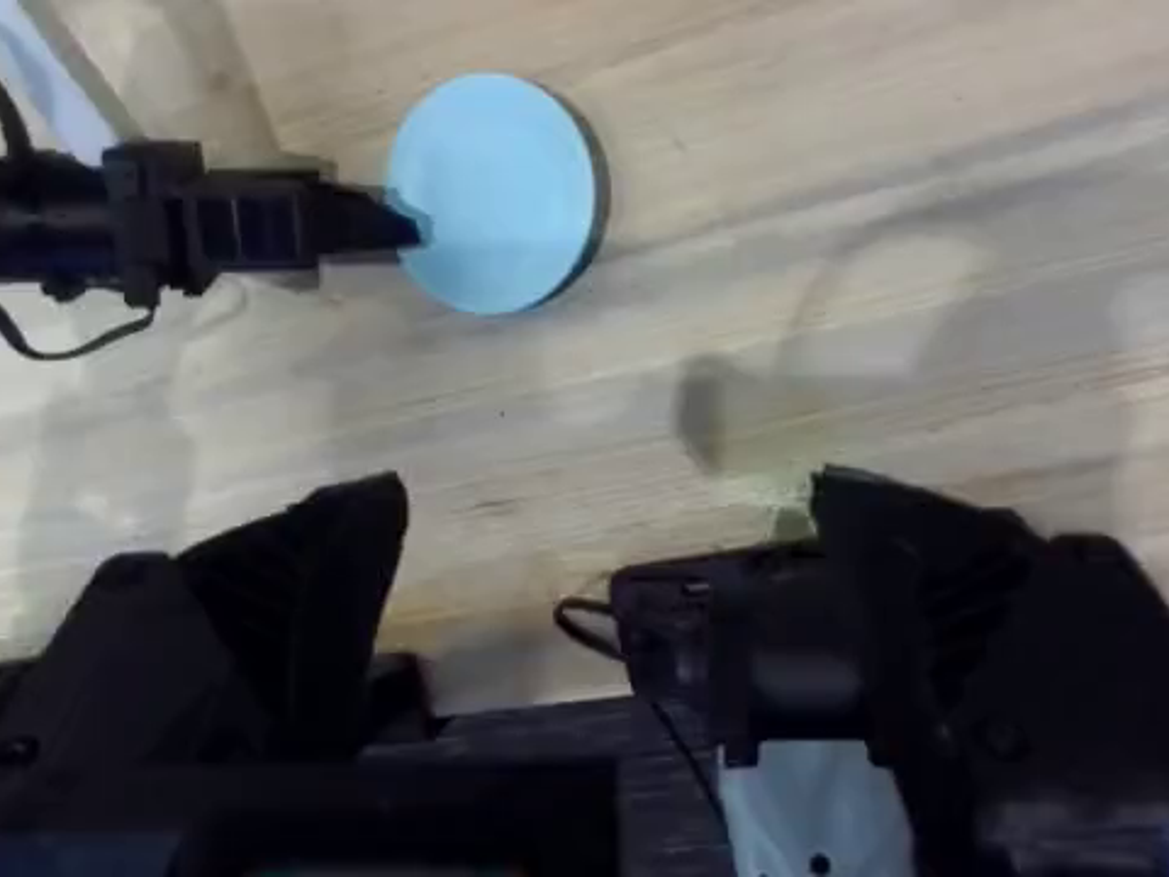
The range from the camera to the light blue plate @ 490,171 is 43.4 cm.
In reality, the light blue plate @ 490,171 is 10.8 cm wide.
